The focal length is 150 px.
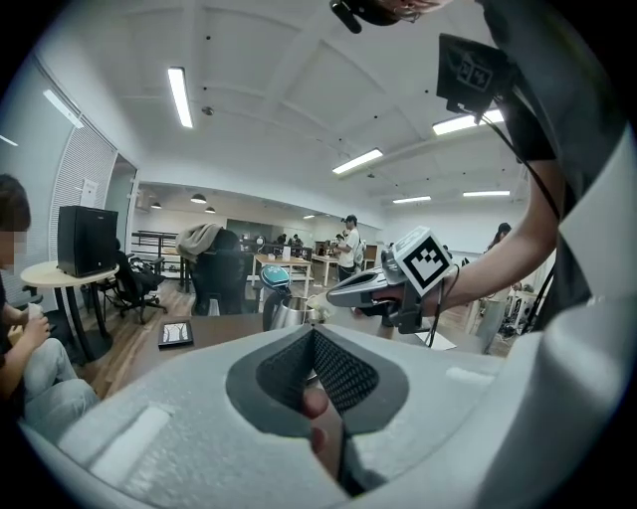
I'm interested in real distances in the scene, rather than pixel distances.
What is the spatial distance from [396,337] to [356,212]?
515.2cm

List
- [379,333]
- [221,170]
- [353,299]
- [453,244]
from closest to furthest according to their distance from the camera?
[353,299] < [379,333] < [221,170] < [453,244]

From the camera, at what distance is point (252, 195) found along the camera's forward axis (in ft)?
11.027

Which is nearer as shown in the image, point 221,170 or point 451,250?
point 221,170

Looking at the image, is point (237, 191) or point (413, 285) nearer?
point (413, 285)

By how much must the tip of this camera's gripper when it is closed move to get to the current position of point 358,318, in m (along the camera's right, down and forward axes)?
(0.218, 0.297, 0.624)

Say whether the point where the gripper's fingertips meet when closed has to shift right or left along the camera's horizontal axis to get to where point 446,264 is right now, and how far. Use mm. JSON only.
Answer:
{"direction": "right", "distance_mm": 167}

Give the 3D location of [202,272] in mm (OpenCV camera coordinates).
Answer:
(-808, 150, 925)

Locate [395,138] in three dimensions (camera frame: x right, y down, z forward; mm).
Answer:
(1748, -2484, 2598)

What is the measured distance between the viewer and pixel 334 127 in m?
2.724

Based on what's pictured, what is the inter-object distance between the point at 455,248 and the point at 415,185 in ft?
8.055

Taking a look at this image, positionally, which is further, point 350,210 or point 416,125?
point 350,210

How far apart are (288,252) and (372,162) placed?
126.58 inches

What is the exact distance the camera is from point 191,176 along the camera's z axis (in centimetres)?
255.6

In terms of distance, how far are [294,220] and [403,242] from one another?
19.918 feet

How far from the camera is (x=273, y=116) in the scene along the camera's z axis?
249.4 centimetres

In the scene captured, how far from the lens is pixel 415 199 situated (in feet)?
12.850

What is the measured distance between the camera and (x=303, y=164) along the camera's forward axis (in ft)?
12.871

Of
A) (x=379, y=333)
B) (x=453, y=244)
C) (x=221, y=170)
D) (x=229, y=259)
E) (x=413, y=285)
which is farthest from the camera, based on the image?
(x=453, y=244)

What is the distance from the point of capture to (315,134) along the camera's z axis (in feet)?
9.839

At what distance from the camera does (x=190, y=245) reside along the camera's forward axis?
724mm

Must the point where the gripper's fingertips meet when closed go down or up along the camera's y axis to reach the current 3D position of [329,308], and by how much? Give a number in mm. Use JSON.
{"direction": "down", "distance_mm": 47}

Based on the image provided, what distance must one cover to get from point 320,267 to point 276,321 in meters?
5.342

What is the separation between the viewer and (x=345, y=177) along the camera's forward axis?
14.648ft

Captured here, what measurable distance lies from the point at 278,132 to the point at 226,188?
1.769 metres

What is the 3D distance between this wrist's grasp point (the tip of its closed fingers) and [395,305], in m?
0.158

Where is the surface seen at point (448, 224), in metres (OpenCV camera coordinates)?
(4.516, -0.949, 4.103)
